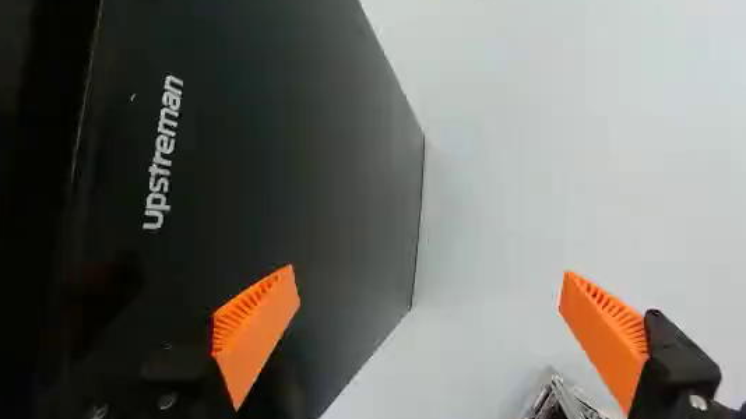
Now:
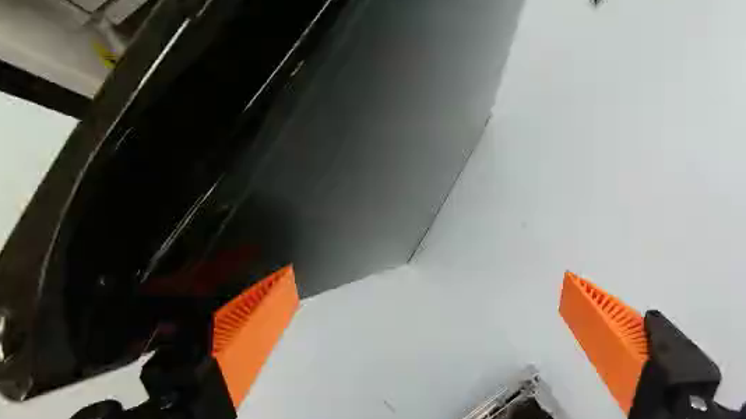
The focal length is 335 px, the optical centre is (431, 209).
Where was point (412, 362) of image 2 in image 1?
[437, 401]
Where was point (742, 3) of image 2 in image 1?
out of view
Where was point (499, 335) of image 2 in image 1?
[509, 347]
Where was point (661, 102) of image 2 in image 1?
[584, 61]
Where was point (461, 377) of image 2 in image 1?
[488, 400]
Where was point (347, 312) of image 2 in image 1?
[359, 375]
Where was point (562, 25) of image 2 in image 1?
[462, 23]
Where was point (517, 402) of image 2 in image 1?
[545, 411]
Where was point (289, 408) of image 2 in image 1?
out of view
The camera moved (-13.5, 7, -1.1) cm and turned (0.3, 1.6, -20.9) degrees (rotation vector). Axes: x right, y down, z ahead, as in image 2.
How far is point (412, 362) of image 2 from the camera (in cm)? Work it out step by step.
Same point in image 1: (437, 401)
Lens distortion: small
Without the rotation = (437, 401) rotated by (-0.3, -1.6, 20.9) degrees = (358, 392)
Parallax in x = 358 - 412 = -54 px
Pixels from centre = 358 - 431 = -73 px
Depth = (focal length * move right - pixels from centre * move ahead) / parallax = (335 * (-13.5) - (-73) * (-1.1)) / (-54) = (-4522.5 - 80.3) / (-54) = -4602.8 / (-54) = 85.2 cm
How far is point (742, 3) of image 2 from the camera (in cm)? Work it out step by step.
Same point in image 1: out of view, so can't triangulate
Estimated depth ~ 92.8 cm
